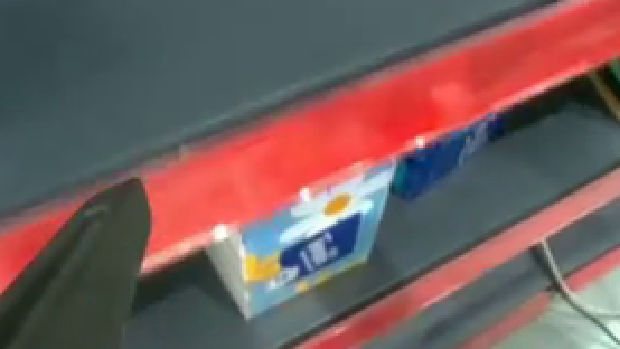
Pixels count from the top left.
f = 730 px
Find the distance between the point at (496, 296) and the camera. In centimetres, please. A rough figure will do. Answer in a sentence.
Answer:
The point at (496, 296) sits about 121 centimetres away.
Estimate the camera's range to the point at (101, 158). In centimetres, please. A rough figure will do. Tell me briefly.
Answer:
Looks like 29 centimetres.
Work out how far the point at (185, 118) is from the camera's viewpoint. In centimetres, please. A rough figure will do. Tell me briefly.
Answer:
Looks like 30 centimetres.
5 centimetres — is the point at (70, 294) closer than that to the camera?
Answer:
nope
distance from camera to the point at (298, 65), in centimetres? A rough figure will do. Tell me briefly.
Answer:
Approximately 32 centimetres.
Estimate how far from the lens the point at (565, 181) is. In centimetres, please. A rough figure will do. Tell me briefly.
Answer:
Somewhere near 81 centimetres.
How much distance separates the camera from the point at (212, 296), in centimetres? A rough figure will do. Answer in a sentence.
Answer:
That's 70 centimetres.
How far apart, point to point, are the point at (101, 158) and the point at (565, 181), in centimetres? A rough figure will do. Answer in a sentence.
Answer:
I get 64 centimetres.
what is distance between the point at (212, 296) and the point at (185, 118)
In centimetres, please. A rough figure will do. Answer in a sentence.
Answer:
It comes to 42 centimetres.
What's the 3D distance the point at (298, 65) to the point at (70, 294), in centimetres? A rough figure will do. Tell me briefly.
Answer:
About 23 centimetres.
